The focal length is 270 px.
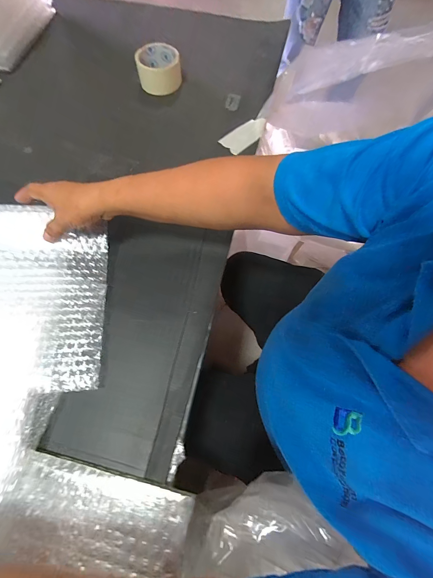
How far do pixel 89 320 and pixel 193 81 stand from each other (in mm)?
541

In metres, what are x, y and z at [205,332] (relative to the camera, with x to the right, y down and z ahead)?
(-0.016, 0.062, 0.389)

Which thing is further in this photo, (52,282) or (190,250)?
(190,250)

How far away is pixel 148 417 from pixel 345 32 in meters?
1.303

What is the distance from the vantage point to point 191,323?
1.280 ft

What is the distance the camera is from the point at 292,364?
0.294m

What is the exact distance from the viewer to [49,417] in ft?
1.074

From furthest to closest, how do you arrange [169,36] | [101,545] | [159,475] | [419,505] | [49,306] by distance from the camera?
[169,36]
[49,306]
[159,475]
[101,545]
[419,505]

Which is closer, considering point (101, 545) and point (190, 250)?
point (101, 545)

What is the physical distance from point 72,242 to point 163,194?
0.167 m

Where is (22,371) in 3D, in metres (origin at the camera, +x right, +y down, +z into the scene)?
(-0.236, 0.101, 0.334)

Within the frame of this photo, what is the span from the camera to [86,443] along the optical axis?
12.89 inches

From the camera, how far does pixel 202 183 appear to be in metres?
0.319

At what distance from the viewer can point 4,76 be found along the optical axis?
588 mm

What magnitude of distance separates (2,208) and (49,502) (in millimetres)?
364

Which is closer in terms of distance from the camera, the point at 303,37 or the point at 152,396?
the point at 152,396

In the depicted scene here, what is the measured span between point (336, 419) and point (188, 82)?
671 mm

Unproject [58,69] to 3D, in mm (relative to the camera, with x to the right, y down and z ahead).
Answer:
(-371, -515, 644)

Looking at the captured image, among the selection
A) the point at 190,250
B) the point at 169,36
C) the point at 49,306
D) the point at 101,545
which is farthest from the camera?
the point at 169,36

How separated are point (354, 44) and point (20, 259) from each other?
0.915 meters

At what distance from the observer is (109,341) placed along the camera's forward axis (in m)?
0.366

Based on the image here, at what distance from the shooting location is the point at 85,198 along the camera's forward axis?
341mm

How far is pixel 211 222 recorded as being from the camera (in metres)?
0.351
